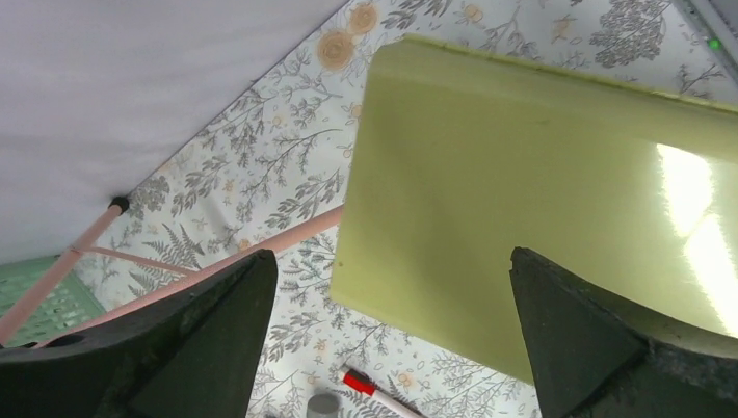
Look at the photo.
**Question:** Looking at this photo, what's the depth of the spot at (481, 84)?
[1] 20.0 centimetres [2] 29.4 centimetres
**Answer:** [1] 20.0 centimetres

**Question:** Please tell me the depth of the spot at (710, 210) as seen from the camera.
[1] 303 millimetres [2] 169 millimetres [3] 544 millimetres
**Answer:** [2] 169 millimetres

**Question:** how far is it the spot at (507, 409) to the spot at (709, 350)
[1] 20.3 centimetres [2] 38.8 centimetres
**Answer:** [2] 38.8 centimetres

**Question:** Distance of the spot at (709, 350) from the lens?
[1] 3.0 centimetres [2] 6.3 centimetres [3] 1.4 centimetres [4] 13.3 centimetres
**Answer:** [2] 6.3 centimetres

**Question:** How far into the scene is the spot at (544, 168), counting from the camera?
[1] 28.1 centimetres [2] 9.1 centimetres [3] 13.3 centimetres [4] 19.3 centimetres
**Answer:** [4] 19.3 centimetres

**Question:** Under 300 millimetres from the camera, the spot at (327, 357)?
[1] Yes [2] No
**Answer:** [2] No

